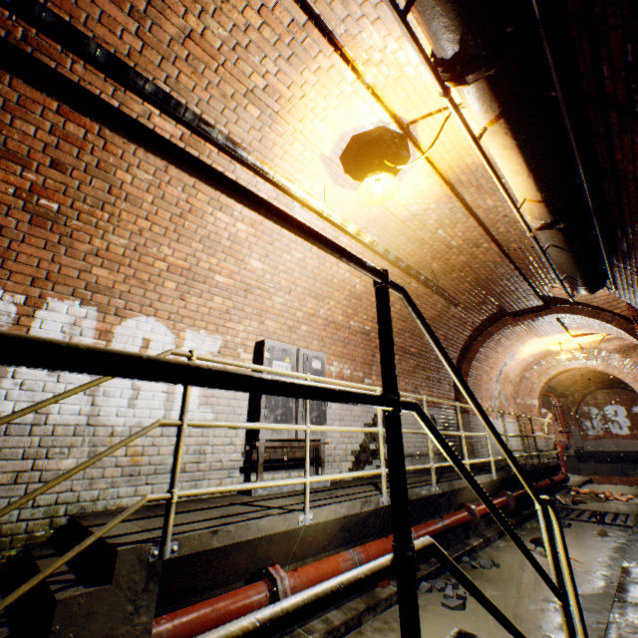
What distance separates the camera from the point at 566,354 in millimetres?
10711

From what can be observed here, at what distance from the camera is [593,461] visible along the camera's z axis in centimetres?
2112

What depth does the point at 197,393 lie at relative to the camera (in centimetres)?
386

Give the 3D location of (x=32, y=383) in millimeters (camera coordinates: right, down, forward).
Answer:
(-2539, 570, 2826)

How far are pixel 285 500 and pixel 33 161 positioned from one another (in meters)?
4.05

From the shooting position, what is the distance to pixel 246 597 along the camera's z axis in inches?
92.8

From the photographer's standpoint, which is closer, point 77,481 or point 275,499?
point 77,481

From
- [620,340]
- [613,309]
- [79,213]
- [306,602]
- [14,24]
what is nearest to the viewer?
[306,602]

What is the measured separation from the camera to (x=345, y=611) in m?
2.91

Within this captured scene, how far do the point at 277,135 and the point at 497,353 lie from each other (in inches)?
399

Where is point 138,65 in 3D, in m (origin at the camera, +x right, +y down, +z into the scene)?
(-1.61, -2.26, 2.84)

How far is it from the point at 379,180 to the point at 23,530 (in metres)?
4.64

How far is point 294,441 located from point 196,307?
94.0 inches

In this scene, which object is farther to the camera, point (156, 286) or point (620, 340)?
point (620, 340)

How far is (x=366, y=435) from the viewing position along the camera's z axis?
5898 mm

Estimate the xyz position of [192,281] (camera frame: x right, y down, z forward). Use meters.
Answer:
(-1.58, -0.47, 3.99)

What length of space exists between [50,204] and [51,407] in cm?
189

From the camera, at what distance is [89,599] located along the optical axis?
1.73m

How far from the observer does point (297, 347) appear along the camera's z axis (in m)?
5.15

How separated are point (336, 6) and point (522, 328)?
10.0m

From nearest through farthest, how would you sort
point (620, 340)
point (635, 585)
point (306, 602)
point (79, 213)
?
point (306, 602) → point (79, 213) → point (635, 585) → point (620, 340)

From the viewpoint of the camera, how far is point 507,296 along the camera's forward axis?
7.51 m
